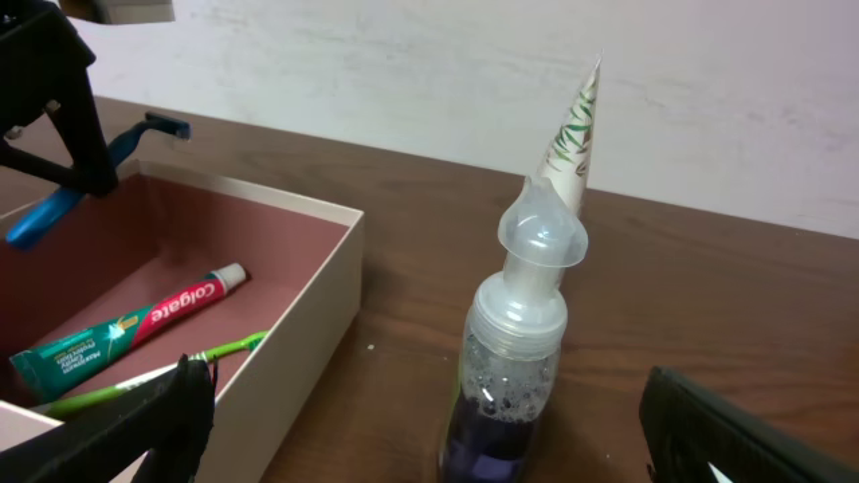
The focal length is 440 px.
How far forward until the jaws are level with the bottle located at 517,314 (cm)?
7.1

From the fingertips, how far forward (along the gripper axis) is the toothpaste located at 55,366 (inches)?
5.3

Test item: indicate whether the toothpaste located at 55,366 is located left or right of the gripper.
left

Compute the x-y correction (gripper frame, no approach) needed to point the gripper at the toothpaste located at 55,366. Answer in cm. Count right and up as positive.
(-22.7, -11.0)

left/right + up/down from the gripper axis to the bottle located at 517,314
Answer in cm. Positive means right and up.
(+3.5, -2.6)

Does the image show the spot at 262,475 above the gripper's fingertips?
no

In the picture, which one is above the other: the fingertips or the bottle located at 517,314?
the bottle located at 517,314

